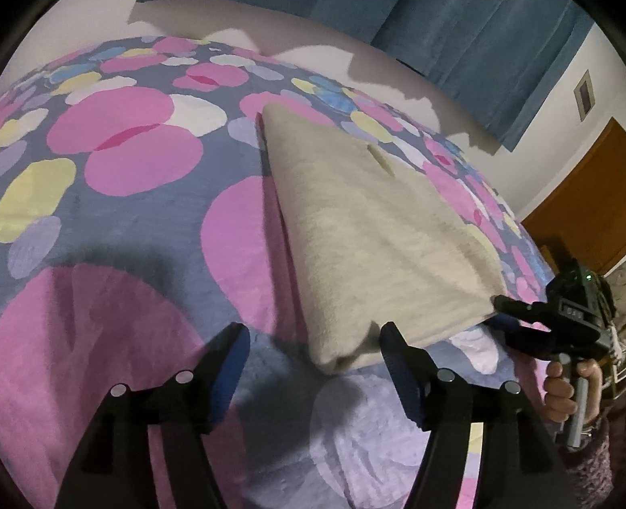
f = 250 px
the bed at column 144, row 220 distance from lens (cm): 12.3
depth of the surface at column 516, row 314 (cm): 16.7
